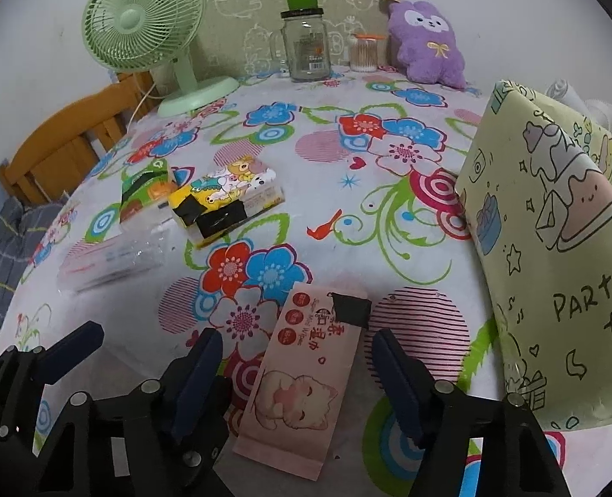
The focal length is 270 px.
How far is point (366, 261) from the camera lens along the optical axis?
0.493 ft

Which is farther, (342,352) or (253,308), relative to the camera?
(253,308)

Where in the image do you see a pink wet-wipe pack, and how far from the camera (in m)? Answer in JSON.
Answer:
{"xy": [306, 375], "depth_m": 0.104}

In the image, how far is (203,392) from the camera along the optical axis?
3.16 inches

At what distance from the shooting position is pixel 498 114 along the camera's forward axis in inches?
3.70

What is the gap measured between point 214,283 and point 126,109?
0.64m

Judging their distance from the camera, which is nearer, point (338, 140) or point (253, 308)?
point (253, 308)

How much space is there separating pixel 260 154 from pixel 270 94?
0.20m

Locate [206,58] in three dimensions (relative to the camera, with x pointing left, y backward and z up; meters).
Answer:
(0.218, -0.457, 0.434)

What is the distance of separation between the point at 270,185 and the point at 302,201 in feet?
0.09

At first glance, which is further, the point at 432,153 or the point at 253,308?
the point at 432,153

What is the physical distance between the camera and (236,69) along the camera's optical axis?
1.598 ft

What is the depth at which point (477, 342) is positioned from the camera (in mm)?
110

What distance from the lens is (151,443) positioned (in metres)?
0.05

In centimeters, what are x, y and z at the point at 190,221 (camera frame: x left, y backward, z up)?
(7.2, -15.5, 1.8)

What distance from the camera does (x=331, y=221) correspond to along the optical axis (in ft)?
0.57

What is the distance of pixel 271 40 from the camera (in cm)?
43.8

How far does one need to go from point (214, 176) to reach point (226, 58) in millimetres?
480
